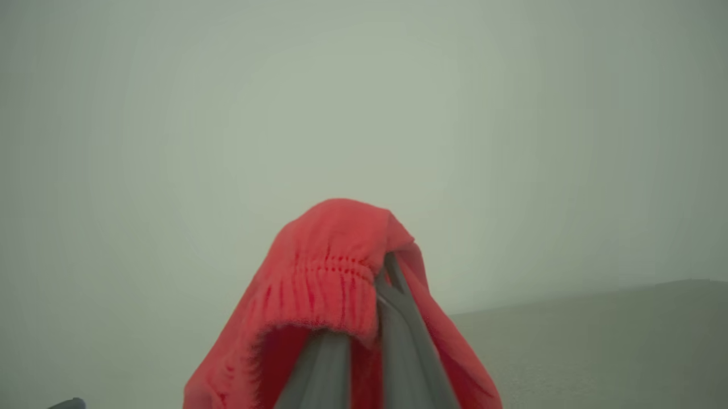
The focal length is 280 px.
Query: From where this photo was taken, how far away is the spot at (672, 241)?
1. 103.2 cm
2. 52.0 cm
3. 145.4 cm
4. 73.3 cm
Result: 4
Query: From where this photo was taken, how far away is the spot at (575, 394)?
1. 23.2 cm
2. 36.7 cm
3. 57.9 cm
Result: 2
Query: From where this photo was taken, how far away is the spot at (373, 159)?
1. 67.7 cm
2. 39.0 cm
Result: 1
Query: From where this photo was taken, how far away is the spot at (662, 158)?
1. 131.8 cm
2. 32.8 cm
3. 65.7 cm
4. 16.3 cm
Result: 3
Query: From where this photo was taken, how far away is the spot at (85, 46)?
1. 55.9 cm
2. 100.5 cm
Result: 1
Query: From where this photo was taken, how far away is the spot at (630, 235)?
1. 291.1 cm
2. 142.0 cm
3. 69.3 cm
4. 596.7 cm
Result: 3
